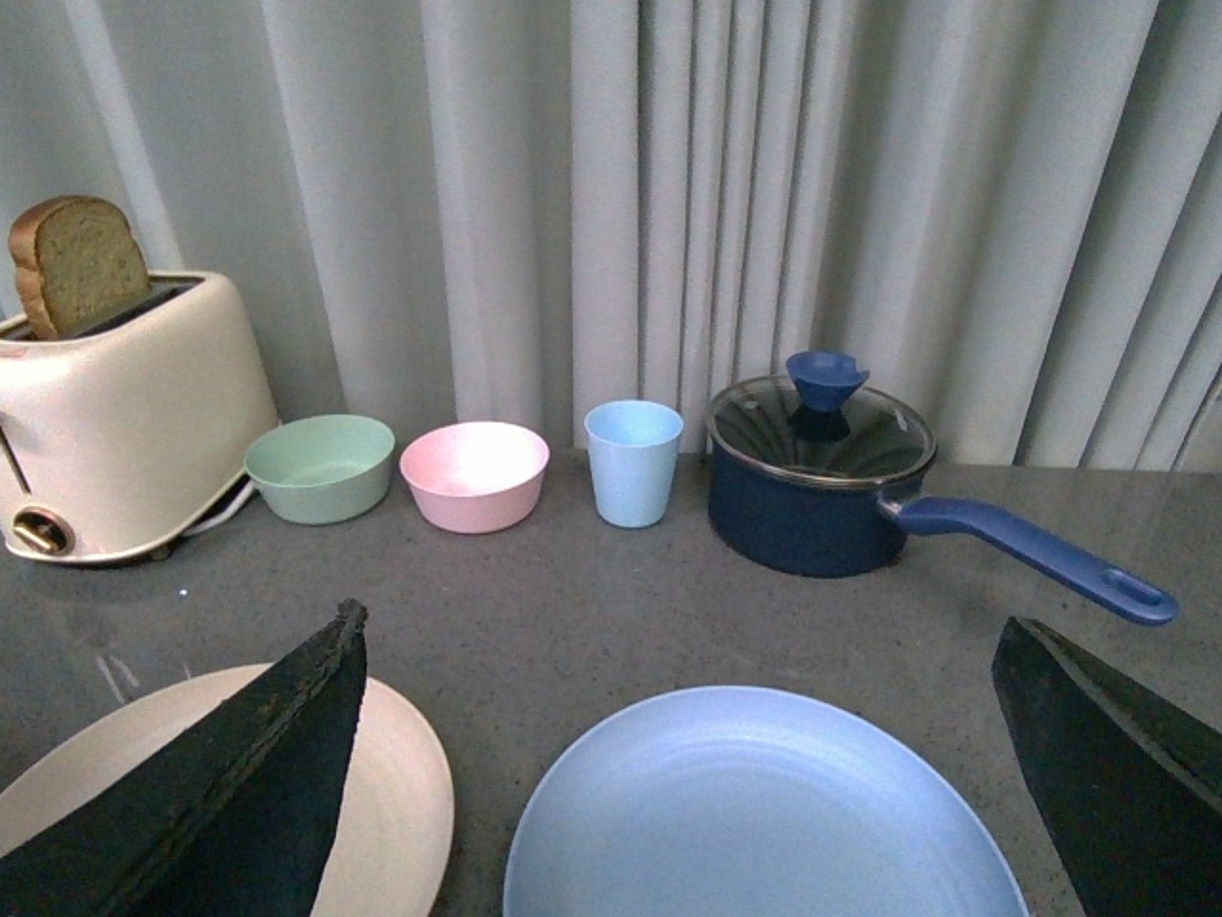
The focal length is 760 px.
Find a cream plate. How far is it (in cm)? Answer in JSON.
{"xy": [388, 860], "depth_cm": 34.5}
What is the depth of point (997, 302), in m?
0.63
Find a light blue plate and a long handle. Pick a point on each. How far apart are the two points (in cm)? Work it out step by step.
Light blue plate: pixel (711, 801), depth ≈ 38.2 cm
Long handle: pixel (1104, 583), depth ≈ 40.2 cm
Difference in the image plane ≈ 23.8 cm
Depth difference = 40.2 - 38.2 = 2.0 cm
Total distance = √(difference in the image plane² + depth difference²) = √(23.8² + 2.0²) = 23.9 cm
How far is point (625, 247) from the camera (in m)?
0.60
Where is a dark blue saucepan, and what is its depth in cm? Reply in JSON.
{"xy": [821, 459], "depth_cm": 52.2}
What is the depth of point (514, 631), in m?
0.50
